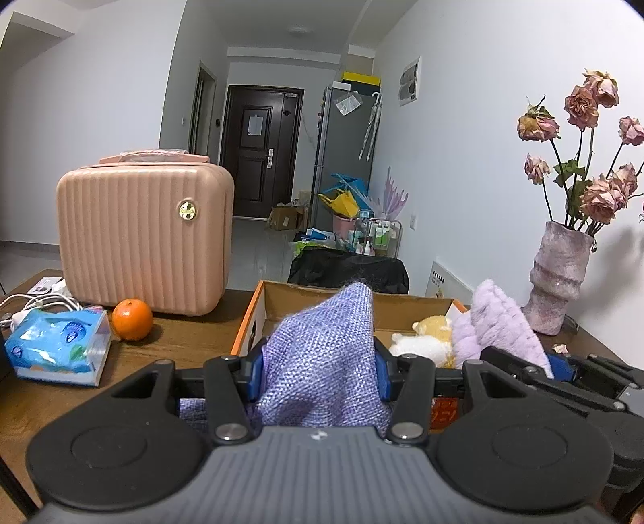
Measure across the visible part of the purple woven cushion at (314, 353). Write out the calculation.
Actual size ≈ 4.8 cm
Endpoints: (262, 351), (375, 357)
Size in pixels = √((375 − 262)² + (357 − 351)²) = 113 px
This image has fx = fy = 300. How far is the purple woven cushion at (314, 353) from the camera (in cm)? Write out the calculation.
Depth = focal length × actual size ÷ size in pixels = 300 × 4.8 ÷ 113 = 12.7 cm
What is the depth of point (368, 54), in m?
2.909
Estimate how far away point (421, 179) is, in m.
1.755
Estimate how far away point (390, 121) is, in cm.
236.0
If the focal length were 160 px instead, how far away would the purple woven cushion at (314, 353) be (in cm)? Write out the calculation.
Depth = focal length × actual size ÷ size in pixels = 160 × 4.8 ÷ 113 = 6.8 cm
